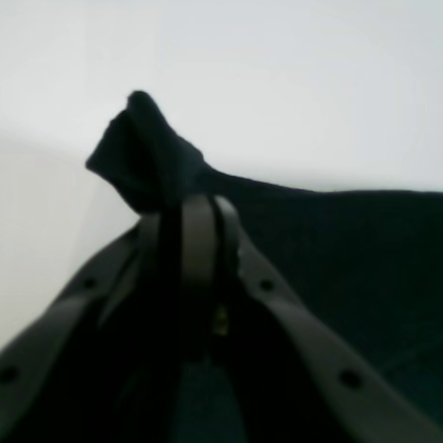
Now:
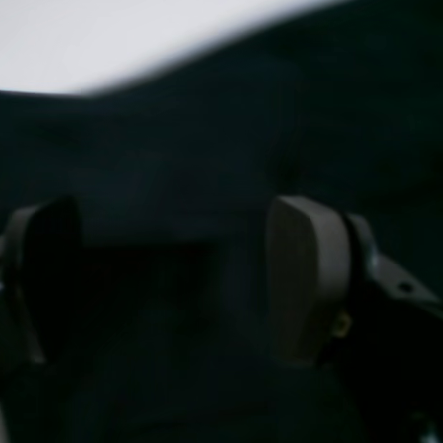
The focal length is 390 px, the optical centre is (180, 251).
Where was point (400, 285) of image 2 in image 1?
on the gripper
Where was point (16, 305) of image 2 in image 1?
on the gripper
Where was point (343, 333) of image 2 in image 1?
on the gripper
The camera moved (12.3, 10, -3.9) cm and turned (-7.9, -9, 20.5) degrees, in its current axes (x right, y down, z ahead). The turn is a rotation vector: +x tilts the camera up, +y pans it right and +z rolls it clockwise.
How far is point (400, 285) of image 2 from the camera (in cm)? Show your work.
Same point in image 1: it moves with the camera, so can't triangulate
Depth by eye ≈ 7.7 cm
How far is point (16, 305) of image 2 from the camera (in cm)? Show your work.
Same point in image 1: it moves with the camera, so can't triangulate
Depth by eye ≈ 8.1 cm
